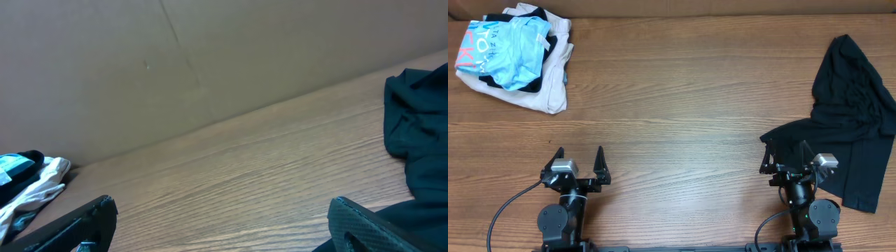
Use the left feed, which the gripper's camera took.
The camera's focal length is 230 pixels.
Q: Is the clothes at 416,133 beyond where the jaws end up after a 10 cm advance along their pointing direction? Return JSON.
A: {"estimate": true}
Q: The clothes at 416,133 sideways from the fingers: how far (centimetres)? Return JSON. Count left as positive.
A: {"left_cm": -27}
